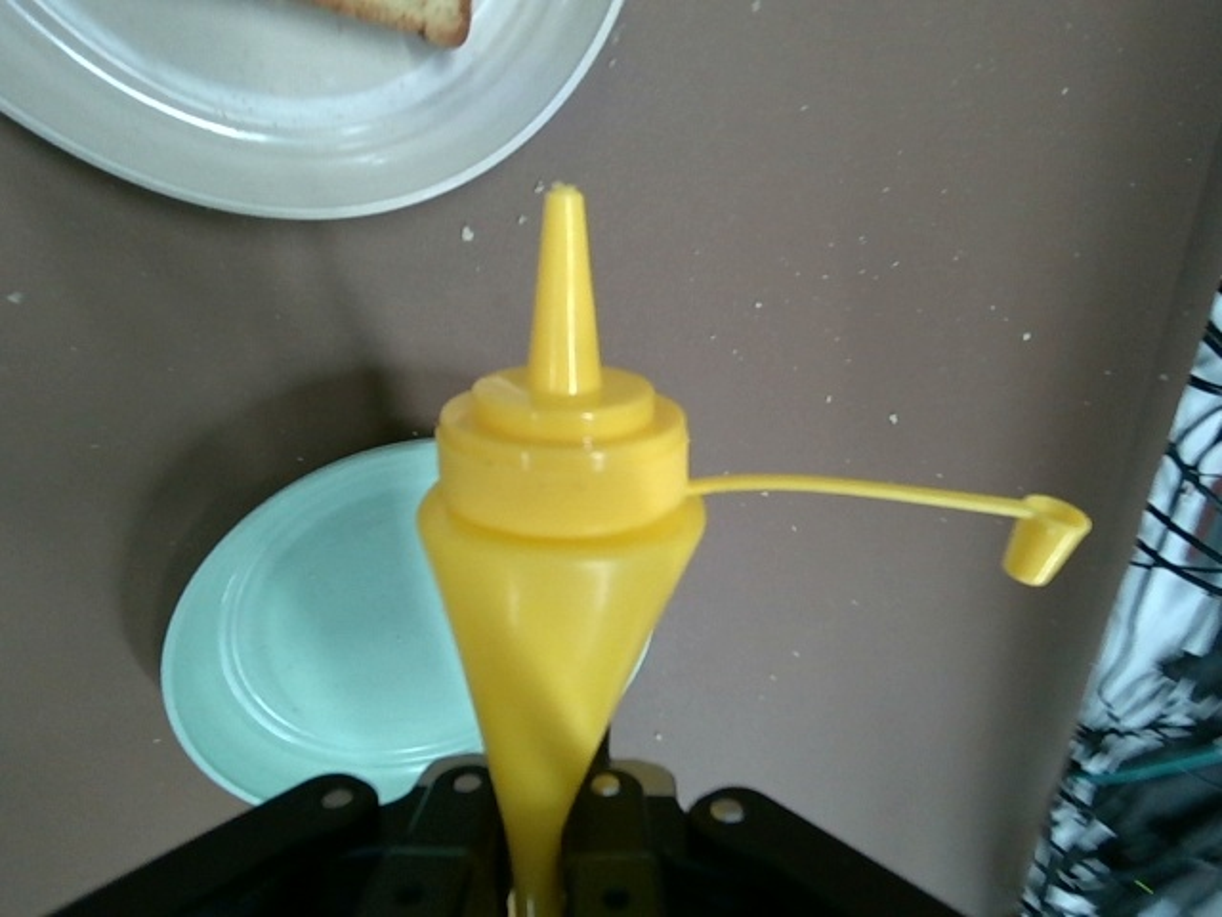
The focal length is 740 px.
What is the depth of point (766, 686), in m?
0.445
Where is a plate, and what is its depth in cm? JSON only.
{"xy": [294, 109], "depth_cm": 21.4}
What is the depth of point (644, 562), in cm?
10.0
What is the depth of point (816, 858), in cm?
9.9
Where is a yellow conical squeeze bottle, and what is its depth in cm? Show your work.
Location: (562, 524)
Opposite edges: (423, 507), (667, 597)
Size in the image = sqrt((667 - 423)**2 + (597 - 507)**2) = 260 px
Real size ~ 3.7 cm
Distance from the camera = focal length * real size / size in the image = 740 * 3.7 / 260 = 10.5 cm
